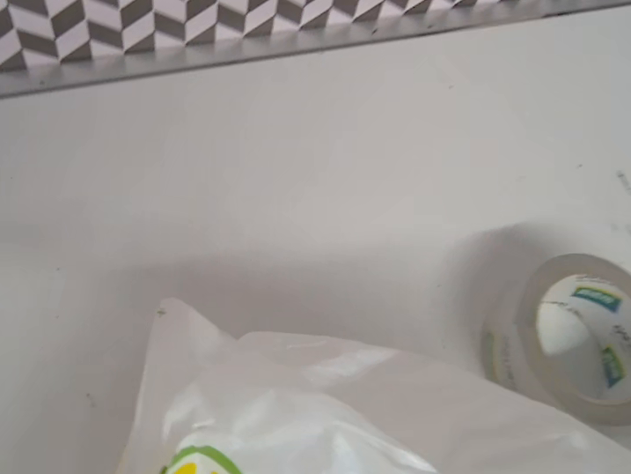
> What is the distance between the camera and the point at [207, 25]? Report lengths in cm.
approximately 47 centimetres
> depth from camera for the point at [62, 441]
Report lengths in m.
approximately 0.33 metres
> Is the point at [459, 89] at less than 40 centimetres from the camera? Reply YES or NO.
NO
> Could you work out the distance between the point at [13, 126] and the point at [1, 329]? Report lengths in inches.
approximately 6 inches
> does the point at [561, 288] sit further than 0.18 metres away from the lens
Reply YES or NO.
YES
